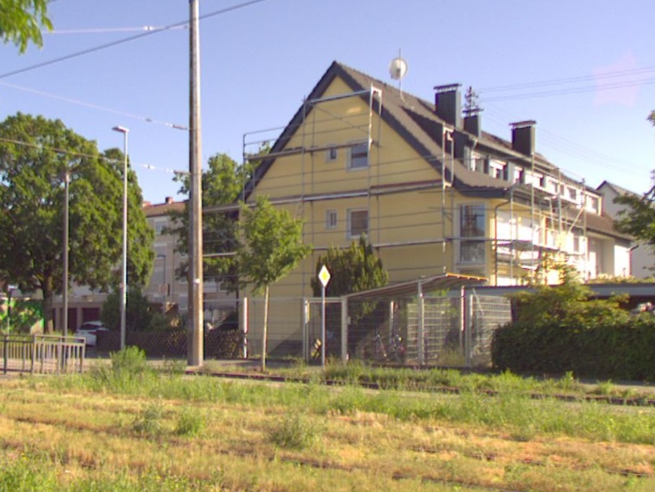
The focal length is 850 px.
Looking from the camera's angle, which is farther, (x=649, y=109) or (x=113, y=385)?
(x=649, y=109)

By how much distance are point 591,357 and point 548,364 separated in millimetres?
1080

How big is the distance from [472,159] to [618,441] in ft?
91.2

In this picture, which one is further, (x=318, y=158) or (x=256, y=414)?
(x=318, y=158)

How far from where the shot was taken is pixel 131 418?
10.2 m

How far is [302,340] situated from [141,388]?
16016 millimetres

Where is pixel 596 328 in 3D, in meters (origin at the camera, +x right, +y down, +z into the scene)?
(6.63, 2.04, 22.41)

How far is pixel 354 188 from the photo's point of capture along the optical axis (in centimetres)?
3518

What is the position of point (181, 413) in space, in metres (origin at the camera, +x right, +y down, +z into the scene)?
(-1.99, 2.22, 11.32)

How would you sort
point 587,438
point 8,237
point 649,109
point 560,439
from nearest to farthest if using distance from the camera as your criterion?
point 560,439
point 587,438
point 649,109
point 8,237

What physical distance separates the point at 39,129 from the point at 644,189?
3590 cm

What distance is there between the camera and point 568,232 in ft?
142

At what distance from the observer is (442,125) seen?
119 feet

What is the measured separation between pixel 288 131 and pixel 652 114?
20.4 metres

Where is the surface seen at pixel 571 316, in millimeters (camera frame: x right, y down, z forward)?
(6608, 1940, 24583)

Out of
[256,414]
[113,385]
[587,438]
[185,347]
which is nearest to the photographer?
[587,438]

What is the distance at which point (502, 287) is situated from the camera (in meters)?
29.1

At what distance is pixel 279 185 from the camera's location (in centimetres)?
3730

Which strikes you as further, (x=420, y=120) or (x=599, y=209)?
(x=599, y=209)

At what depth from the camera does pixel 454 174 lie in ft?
107

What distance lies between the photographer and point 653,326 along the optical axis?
852 inches

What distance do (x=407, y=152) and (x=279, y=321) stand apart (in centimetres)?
889

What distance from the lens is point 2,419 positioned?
9.92 meters
